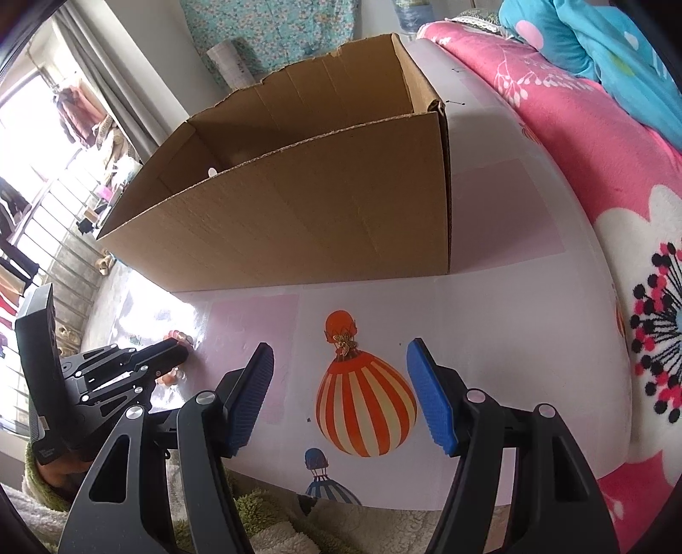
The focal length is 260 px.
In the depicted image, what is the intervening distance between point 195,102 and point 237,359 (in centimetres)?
201.6

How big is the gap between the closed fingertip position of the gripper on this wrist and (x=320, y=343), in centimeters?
5.1

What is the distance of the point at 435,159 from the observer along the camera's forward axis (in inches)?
3.54

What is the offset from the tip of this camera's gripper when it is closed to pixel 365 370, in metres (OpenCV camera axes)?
(0.015, 0.020, 0.028)

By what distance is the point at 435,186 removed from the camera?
4.01 inches

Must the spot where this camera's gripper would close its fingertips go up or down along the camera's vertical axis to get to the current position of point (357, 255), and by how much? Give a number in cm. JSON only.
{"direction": "up", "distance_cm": 5.2}

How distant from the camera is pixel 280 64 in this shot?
1464 mm

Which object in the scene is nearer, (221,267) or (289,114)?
(221,267)

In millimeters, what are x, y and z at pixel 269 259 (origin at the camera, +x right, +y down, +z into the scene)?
(-47, -15, 174)

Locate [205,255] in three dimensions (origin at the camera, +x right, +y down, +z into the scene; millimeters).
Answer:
(-99, -20, 177)

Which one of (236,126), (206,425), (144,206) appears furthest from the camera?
(236,126)

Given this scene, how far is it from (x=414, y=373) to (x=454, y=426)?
0.038 m

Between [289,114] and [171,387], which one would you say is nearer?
[171,387]

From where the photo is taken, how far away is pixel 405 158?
9.2 centimetres

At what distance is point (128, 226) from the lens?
0.148 metres

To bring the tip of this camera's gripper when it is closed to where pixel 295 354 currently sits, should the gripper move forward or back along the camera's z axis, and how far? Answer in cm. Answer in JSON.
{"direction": "forward", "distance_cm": 5.1}

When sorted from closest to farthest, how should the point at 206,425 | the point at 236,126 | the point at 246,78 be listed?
the point at 206,425 < the point at 236,126 < the point at 246,78

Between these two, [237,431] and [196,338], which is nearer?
[237,431]

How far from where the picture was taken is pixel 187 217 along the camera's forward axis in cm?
13.5

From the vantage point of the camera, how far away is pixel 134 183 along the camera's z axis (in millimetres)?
228

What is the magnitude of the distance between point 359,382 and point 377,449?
4.5cm

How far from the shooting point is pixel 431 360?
9.3cm

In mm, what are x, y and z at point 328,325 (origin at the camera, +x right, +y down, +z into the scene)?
(-7, 31, 183)

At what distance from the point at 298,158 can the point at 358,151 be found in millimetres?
24

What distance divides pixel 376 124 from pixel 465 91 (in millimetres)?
317

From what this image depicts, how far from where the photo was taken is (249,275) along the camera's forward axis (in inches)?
7.94

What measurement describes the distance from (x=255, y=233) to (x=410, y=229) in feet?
0.288
